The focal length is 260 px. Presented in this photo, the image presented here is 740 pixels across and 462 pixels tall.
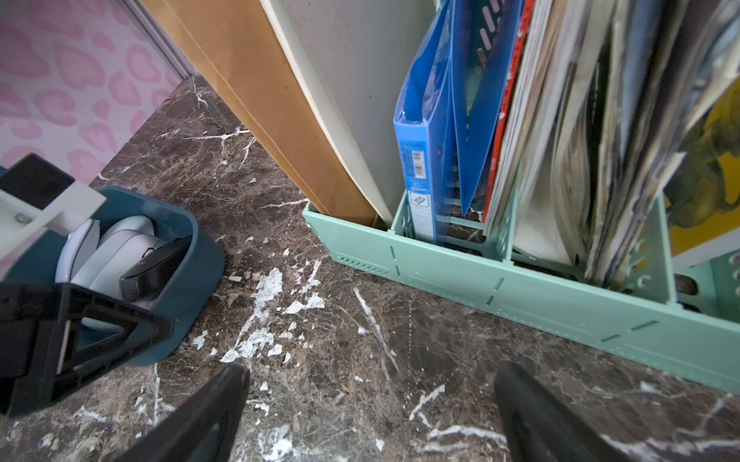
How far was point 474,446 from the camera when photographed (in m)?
0.196

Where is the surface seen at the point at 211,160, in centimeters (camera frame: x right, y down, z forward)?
(-27.2, -11.7, 45.1)

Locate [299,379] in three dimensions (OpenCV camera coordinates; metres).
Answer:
(-0.064, 0.130, 0.245)

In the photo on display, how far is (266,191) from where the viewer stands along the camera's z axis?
38.3 centimetres

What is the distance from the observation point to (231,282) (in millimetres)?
317

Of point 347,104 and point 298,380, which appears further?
point 298,380

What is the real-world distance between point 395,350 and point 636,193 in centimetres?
19.6

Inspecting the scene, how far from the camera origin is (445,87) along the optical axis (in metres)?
0.151

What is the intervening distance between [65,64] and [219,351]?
610 mm

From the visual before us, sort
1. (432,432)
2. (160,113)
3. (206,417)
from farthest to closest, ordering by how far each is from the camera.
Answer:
(160,113) → (432,432) → (206,417)

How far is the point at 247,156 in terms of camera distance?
435 millimetres

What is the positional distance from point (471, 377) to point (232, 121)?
545 mm

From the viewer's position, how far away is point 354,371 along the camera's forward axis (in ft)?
0.780

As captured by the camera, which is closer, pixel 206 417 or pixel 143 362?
pixel 206 417

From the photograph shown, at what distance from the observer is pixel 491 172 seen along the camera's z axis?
0.215 meters

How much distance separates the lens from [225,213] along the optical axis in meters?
0.379

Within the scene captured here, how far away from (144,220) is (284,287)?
211 millimetres
